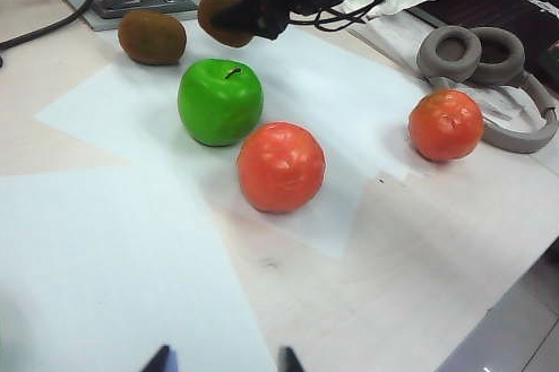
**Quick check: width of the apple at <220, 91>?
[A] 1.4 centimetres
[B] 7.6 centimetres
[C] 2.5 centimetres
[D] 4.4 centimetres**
B

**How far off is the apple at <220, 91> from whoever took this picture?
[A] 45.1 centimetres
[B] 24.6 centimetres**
A

